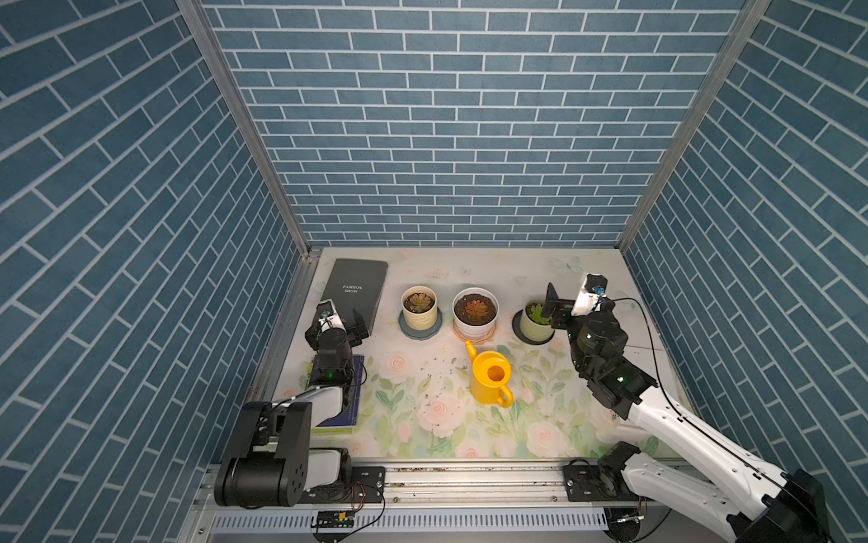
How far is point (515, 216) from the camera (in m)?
1.16
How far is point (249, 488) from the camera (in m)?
0.41
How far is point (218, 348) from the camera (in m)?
0.80
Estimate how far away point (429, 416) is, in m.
0.85
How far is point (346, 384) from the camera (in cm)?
68.8
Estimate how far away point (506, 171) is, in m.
1.03
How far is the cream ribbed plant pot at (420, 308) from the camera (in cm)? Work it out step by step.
Actual span ≈ 10.0 cm
Opposite edges: (403, 308), (436, 308)
Apparent span = 436 - 403 = 33 px
Focal length ≈ 330 px
Distance from the camera = focal length * actual span / apparent span = 330 * 10.0 / 33 = 100.0 cm
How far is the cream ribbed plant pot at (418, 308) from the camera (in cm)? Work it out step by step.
Actual span ≈ 13.4 cm
Opposite edges: (418, 286), (418, 331)
Apparent span = 331 - 286 = 45 px
Distance from the camera = focal length * actual span / apparent span = 330 * 13.4 / 45 = 98.3 cm
